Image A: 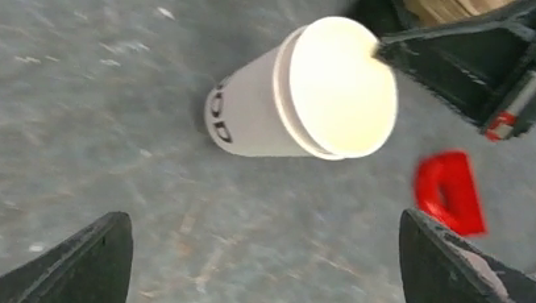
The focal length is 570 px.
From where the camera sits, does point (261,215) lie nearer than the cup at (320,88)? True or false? False
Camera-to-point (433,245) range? Approximately 11.3 centimeters
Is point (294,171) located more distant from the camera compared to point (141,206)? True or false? True
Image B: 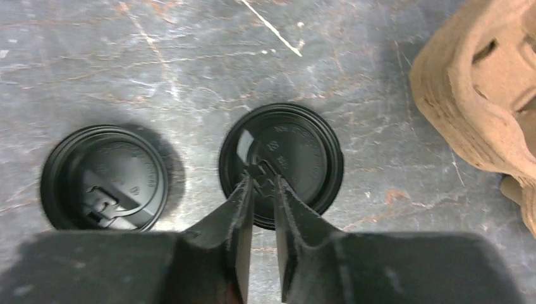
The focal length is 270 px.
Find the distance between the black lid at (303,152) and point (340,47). Approximately 8.6 centimeters
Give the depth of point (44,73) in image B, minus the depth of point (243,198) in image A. -26.1 centimeters
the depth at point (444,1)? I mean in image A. Approximately 63.5 centimeters
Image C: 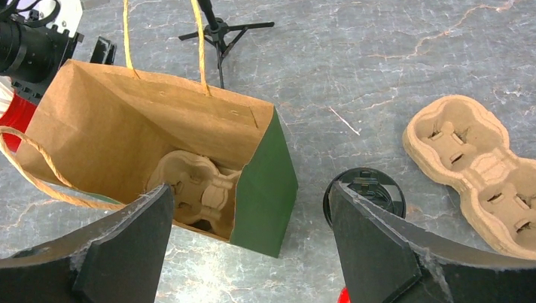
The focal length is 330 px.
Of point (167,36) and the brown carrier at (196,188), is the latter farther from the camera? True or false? False
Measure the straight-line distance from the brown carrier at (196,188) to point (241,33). Approximately 29.6 centimeters
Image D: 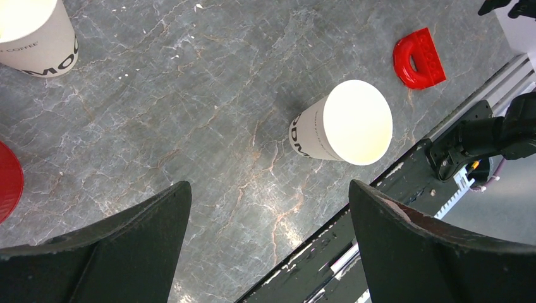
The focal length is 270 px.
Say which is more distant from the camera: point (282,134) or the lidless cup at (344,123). Point (282,134)
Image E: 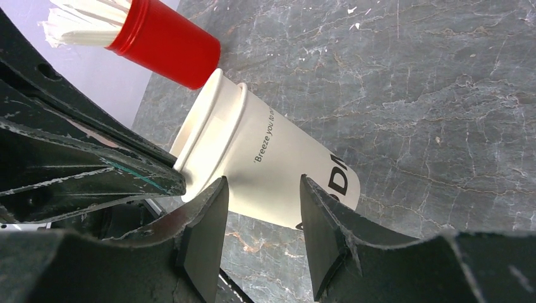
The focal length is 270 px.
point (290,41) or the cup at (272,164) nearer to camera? The cup at (272,164)
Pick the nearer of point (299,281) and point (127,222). Point (299,281)
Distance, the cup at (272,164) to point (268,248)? Approximately 18.0 centimeters
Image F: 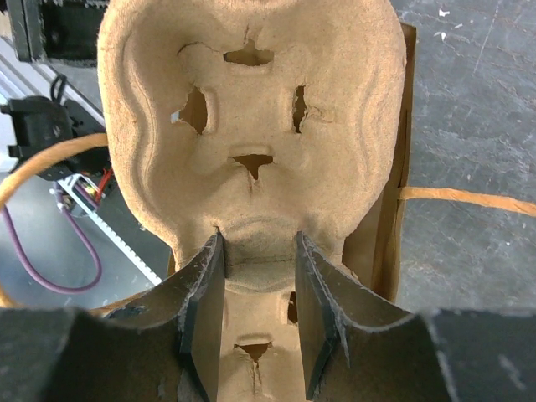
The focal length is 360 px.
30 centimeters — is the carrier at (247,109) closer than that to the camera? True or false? True
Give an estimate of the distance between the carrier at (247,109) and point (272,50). Approximately 2.8 centimeters
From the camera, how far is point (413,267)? Approximately 40.8 centimeters
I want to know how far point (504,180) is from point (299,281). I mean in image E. Approximately 19.3 centimeters
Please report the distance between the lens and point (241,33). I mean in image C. Approximately 59.6 centimeters
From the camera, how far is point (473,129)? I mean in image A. Approximately 71.7 centimeters
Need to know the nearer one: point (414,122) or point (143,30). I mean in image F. Point (143,30)
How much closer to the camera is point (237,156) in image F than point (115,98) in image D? 12.3 centimeters
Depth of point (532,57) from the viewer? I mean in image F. Approximately 37.5 centimeters
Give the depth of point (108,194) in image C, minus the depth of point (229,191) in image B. 19.1 centimeters
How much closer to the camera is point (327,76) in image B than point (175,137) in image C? 22.9 centimeters
